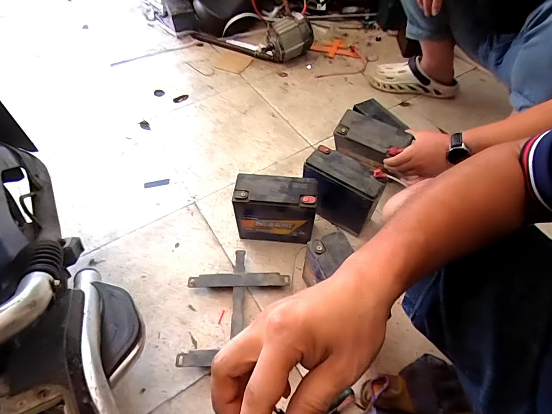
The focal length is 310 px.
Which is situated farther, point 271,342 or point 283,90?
point 283,90

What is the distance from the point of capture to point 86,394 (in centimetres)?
35.6

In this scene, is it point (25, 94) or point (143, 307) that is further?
point (25, 94)

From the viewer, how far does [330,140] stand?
0.996 metres

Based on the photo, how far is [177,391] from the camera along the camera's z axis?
0.600 metres

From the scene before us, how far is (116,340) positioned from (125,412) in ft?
0.679

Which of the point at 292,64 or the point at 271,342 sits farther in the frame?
the point at 292,64

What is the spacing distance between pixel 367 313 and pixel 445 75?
1.182 meters

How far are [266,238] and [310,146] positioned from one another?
362 mm

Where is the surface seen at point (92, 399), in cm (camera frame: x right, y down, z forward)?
(-21.1, 22.0, 35.7)

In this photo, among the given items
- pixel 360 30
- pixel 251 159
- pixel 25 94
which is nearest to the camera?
pixel 251 159

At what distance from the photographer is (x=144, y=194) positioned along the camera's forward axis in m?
0.879

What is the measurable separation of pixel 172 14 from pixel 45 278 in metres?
1.291

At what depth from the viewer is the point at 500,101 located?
1106 millimetres

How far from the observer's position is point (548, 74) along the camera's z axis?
2.095ft

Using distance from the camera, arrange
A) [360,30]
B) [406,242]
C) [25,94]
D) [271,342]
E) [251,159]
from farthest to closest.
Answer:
[360,30] > [25,94] > [251,159] > [406,242] > [271,342]

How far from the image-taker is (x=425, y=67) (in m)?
1.074

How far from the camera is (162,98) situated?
3.745 feet

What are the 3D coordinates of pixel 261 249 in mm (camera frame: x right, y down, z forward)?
(-37, 106, 783)

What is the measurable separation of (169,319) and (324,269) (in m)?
0.365

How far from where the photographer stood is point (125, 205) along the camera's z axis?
854 millimetres

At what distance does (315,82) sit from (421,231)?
1.043 meters

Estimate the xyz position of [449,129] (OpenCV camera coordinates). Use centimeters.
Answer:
(60.6, -27.0, 108.8)
